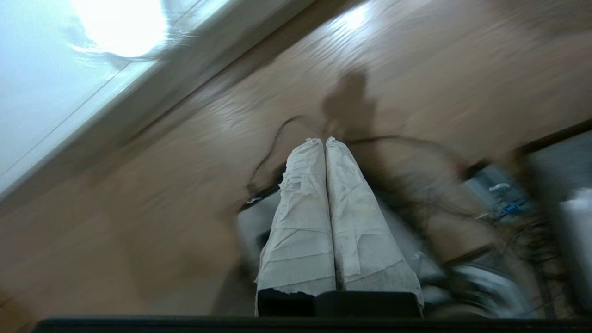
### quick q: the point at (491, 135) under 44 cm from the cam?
No.

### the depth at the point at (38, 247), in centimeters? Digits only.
142.7

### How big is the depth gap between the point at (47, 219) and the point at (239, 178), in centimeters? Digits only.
24.8

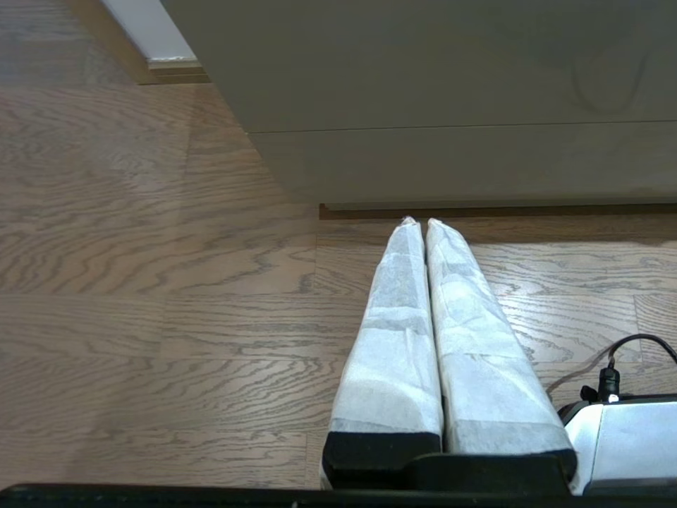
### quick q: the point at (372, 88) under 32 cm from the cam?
No.

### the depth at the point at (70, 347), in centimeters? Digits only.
97.7

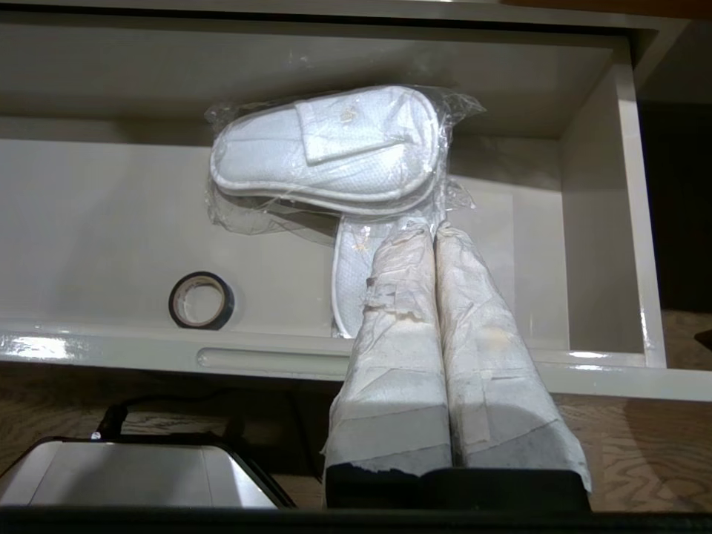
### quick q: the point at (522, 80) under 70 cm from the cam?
Yes.

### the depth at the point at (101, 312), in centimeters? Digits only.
49.1

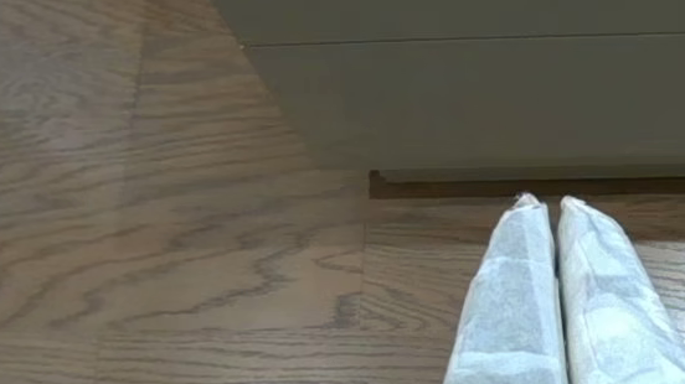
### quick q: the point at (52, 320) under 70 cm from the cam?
No.

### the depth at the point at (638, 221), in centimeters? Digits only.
88.8

